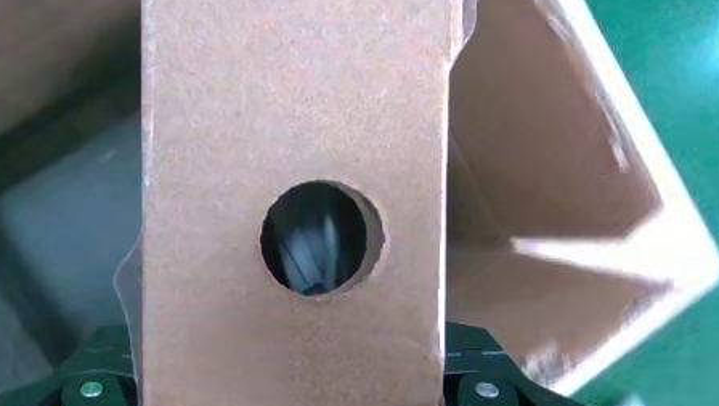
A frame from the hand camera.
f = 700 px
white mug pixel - Can't see any white mug.
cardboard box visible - Yes.
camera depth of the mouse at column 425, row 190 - No mouse visible.
